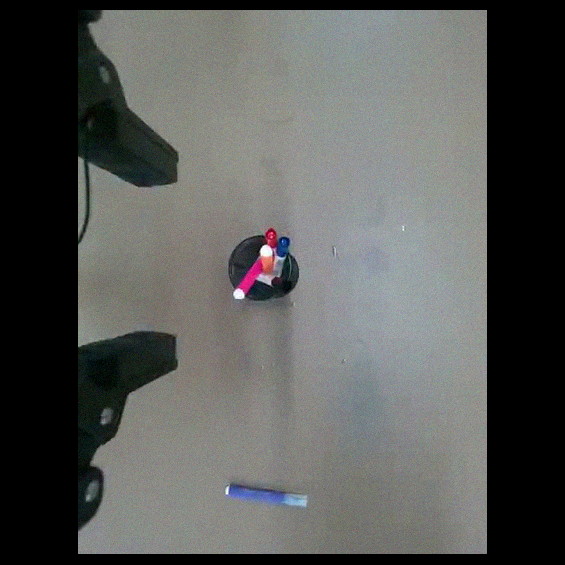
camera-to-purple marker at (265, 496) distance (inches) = 22
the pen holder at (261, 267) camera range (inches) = 18
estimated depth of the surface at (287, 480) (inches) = 21
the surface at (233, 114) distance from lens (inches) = 23
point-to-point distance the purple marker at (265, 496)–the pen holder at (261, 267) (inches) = 15
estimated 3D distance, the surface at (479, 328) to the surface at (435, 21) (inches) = 19
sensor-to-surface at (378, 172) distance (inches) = 21
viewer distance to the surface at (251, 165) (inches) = 23
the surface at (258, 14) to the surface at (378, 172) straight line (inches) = 14
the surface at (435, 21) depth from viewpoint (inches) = 21
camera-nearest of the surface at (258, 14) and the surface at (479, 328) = surface at (479, 328)
